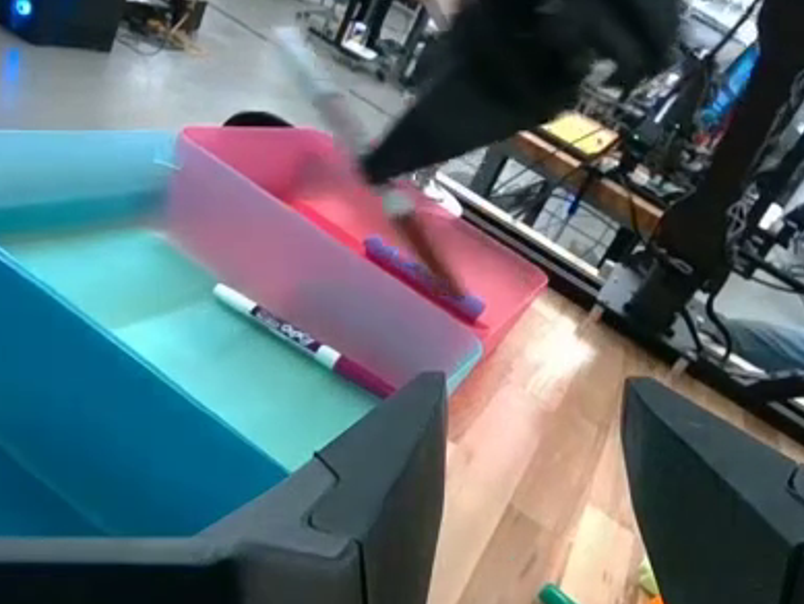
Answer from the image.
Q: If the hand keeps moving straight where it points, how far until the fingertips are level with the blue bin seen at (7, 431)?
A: Still 12.8 centimetres.
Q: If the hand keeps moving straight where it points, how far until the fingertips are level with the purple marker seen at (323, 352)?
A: Still 27.5 centimetres.
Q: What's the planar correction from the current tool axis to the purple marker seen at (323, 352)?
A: Move the gripper 11.0 centimetres to the left and 11.8 centimetres down.
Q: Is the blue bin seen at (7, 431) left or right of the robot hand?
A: Left, no doubt.
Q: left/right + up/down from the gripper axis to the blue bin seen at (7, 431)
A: The in-plane displacement from the gripper axis to the blue bin seen at (7, 431) amounts to 19.7 centimetres to the left and 8.3 centimetres down.
